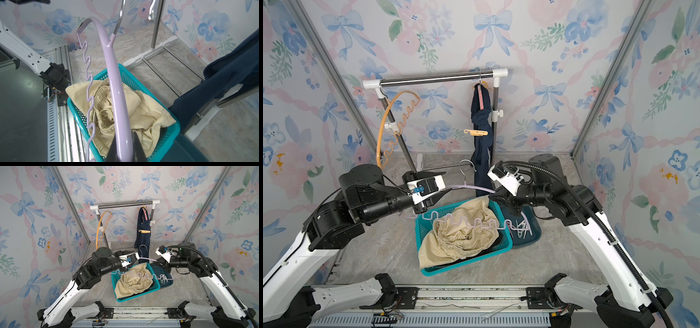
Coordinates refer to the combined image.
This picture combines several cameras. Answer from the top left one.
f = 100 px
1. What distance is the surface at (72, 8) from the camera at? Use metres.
0.559 m
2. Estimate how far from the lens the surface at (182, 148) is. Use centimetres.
39.6 cm
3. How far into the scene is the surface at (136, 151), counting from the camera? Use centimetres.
7.4 cm
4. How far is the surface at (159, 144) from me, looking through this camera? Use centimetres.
33.7 cm
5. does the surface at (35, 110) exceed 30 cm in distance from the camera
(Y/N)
Y
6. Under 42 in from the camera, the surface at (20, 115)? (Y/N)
Y
